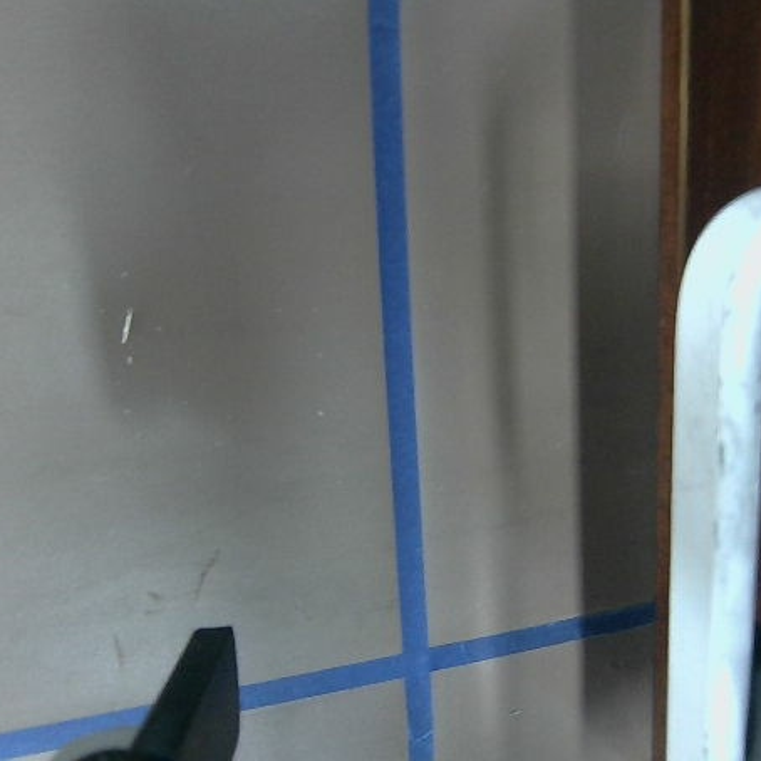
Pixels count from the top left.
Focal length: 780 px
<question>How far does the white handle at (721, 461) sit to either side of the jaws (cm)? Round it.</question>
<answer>Right 4 cm</answer>
